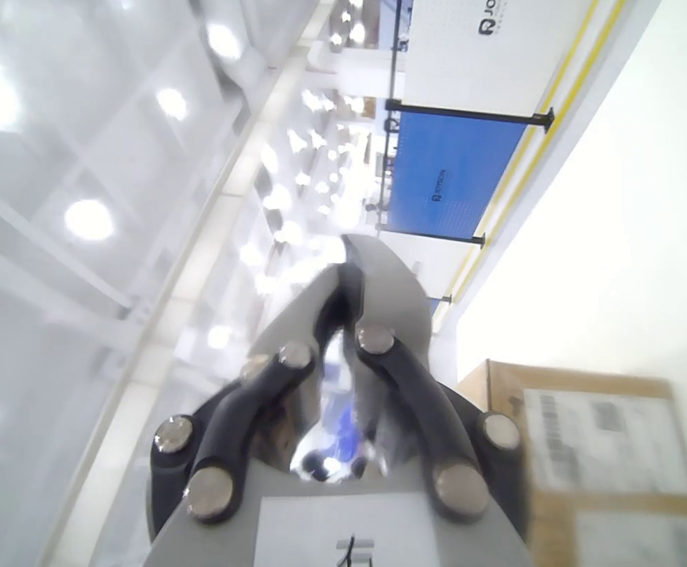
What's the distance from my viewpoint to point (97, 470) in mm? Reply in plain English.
The depth of point (97, 470) is 4246 mm.
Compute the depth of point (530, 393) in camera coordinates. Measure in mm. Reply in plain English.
In this image, the depth of point (530, 393) is roughly 255 mm.
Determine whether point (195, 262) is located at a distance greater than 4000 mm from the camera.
Yes
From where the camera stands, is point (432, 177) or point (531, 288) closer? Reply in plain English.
Between point (432, 177) and point (531, 288), the one closer to the camera is point (531, 288).
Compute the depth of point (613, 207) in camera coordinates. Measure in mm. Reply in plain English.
Point (613, 207) appears at a camera distance of 372 mm.
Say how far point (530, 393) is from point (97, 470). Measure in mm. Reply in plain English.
As the crow flies, point (530, 393) to point (97, 470) is 5679 mm.
